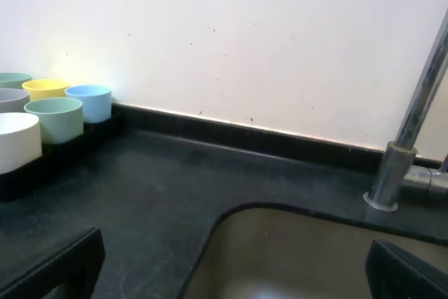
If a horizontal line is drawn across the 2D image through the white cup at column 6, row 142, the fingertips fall below it.
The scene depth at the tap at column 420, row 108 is 13 in.
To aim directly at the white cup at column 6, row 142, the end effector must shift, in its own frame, down.
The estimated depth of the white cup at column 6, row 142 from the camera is 13 in.
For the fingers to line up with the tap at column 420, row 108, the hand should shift 9 in right.
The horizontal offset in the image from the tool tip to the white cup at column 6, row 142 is 11 in left.
